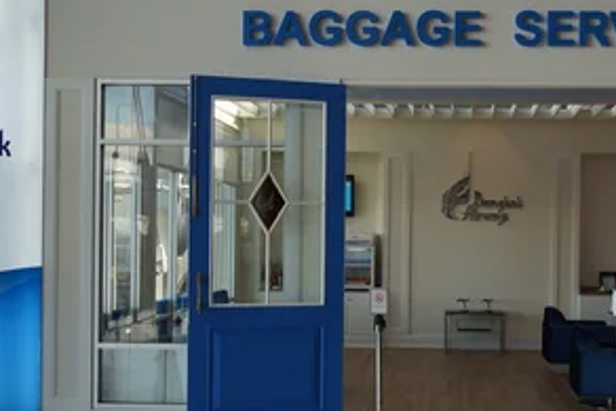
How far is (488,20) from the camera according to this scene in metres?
7.16

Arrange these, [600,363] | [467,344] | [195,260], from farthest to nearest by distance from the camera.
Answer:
[467,344] > [600,363] > [195,260]

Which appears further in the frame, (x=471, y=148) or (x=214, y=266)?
(x=471, y=148)

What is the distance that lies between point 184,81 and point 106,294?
5.42ft

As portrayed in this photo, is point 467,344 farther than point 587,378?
Yes

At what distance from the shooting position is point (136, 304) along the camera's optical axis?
7.45 meters

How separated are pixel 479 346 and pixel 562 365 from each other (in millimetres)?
2239

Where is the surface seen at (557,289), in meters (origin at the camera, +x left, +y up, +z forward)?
(-3.36, -1.14, 13.05)

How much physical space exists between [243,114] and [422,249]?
6.77 meters

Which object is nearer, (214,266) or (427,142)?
(214,266)

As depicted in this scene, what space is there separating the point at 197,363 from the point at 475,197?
7.28 meters

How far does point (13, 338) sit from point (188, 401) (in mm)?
1405

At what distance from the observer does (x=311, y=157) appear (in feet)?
23.4

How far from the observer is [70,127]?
7.45 metres

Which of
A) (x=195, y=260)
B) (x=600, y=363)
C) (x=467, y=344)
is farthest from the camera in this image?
(x=467, y=344)

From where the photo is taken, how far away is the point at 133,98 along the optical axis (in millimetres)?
7501

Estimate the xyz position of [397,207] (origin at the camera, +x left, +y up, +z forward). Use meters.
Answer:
(-1.23, -0.03, 13.51)

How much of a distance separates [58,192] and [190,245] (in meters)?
1.23

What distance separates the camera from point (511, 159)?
13315mm

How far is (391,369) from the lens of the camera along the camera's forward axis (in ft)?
35.8

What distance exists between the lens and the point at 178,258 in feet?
24.5

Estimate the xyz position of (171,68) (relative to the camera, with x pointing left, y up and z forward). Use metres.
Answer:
(0.97, 0.99, 7.42)

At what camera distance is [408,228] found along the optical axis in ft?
44.1
